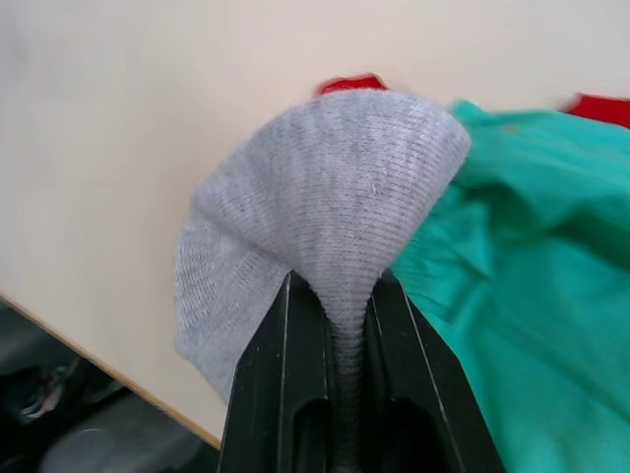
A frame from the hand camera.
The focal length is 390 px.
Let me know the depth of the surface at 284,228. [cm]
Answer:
about 8.3cm
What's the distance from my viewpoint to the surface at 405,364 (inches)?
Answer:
about 2.4in
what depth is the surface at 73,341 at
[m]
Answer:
about 0.274m
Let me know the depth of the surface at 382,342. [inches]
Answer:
about 2.5in
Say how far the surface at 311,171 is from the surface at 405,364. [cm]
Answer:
about 4.0cm
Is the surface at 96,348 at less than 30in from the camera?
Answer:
yes
